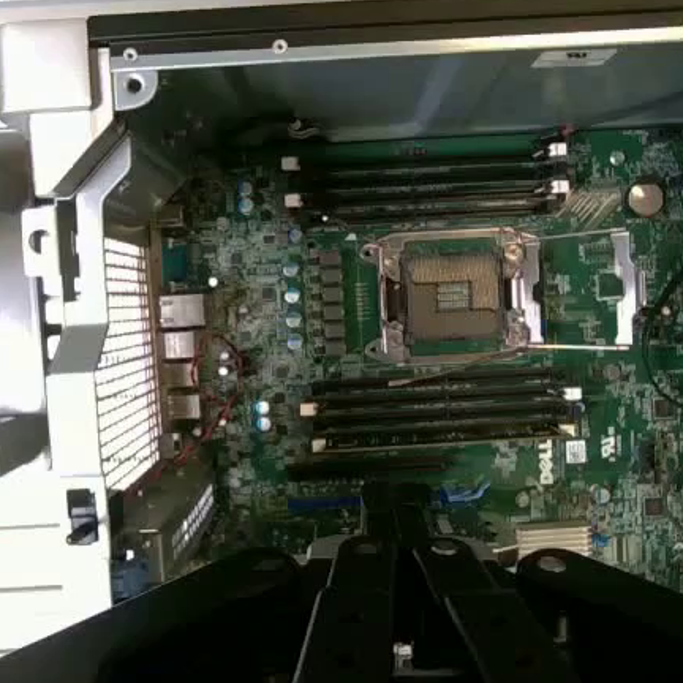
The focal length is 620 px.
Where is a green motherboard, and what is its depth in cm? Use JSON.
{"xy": [298, 296], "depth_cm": 35.2}
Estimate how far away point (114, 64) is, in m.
0.206
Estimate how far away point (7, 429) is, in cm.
34.6
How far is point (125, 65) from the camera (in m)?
0.206
